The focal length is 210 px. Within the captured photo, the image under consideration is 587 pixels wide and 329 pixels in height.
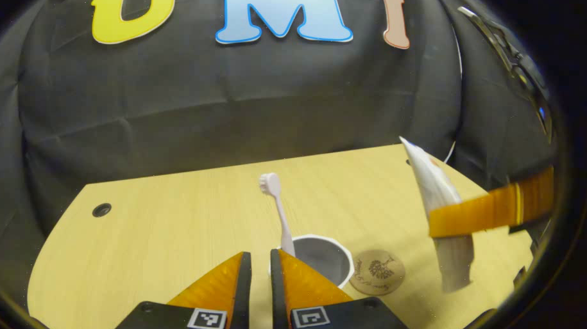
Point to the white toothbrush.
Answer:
(278,214)

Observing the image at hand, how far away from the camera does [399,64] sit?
0.556 metres

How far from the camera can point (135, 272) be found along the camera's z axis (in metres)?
0.225

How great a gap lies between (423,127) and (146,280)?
0.975 m

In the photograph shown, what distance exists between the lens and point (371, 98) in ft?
1.892

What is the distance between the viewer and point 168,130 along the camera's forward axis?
0.472m

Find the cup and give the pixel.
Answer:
(329, 257)

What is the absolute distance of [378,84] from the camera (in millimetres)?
562

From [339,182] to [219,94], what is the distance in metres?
0.409

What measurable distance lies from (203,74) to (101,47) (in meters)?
0.405

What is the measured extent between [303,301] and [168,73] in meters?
0.601

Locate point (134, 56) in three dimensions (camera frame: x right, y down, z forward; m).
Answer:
(-0.434, -0.367, 0.369)

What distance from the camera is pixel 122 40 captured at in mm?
333

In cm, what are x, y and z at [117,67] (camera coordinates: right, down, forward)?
(-49.3, -33.7, 35.7)

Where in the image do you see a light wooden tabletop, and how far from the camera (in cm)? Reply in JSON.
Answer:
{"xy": [161, 239], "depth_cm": 30.9}

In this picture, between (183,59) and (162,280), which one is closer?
(162,280)

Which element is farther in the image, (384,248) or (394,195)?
(394,195)

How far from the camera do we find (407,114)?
642mm

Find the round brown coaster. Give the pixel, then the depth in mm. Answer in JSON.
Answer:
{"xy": [378, 272], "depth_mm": 267}

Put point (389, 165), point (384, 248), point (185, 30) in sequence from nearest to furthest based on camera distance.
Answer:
point (384, 248) < point (185, 30) < point (389, 165)

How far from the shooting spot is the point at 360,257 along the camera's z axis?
0.304 meters
